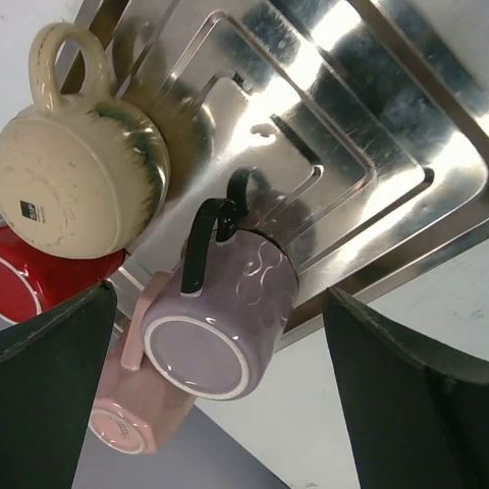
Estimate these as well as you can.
Prompt: Which word wrongly describes where the red mug at pixel (15,279) is relative to the pink mug at pixel (141,408), right or left?
Response: Right.

Prompt: Would the horizontal pixel coordinate of the centre be larger than that of the red mug at pixel (15,279)?
Response: Yes.

Prompt: Does the beige mug at pixel (79,163) fall inside the right half of the frame?
Response: No.

Prompt: Suppose the robot wants the metal tray at pixel (387,163) to leave its view as fast as possible. Should it rotate the camera left or right?
Response: Left.

